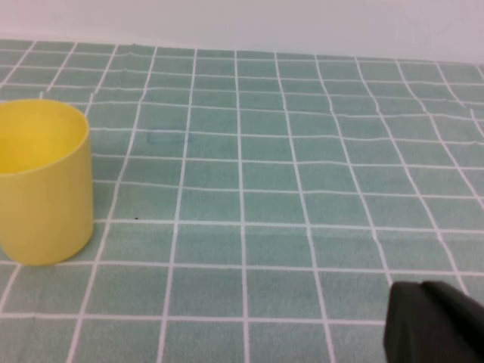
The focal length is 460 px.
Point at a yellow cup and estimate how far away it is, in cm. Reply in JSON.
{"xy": [46, 174], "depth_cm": 24.5}
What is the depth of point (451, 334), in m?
0.084
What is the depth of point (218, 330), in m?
0.272
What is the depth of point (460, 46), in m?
0.580
